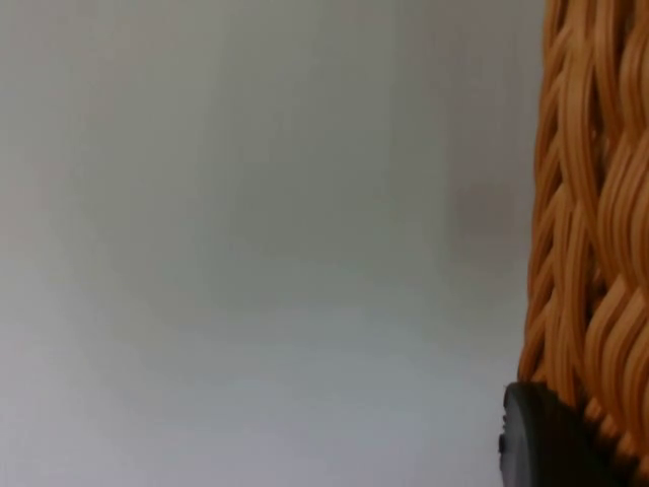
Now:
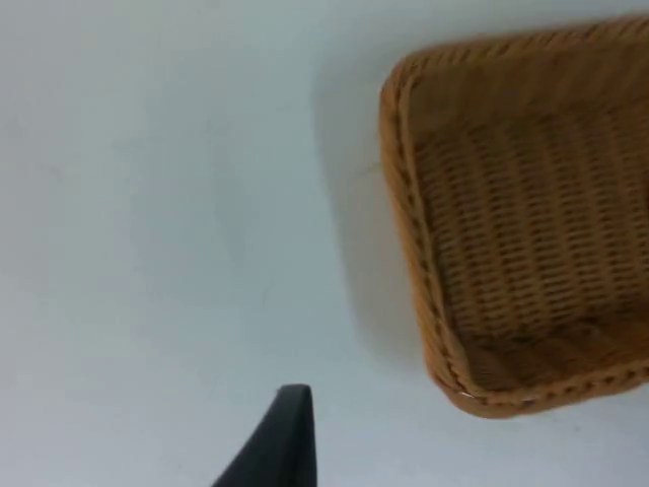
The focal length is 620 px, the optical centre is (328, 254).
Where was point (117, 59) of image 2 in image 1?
out of view
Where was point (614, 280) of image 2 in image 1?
out of view
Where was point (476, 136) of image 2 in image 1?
out of view
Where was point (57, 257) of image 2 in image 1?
out of view
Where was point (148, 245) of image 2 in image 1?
out of view
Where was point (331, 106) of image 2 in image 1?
out of view
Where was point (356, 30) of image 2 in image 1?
out of view
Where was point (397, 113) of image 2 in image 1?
out of view
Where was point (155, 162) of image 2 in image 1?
out of view
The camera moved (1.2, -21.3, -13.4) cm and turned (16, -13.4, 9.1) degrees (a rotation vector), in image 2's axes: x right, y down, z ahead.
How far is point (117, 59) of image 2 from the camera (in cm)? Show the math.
Same point in image 1: out of view, so can't triangulate
Depth ≈ 37.9 cm
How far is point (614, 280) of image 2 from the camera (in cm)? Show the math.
Same point in image 1: out of view, so can't triangulate
Depth ≈ 40.3 cm
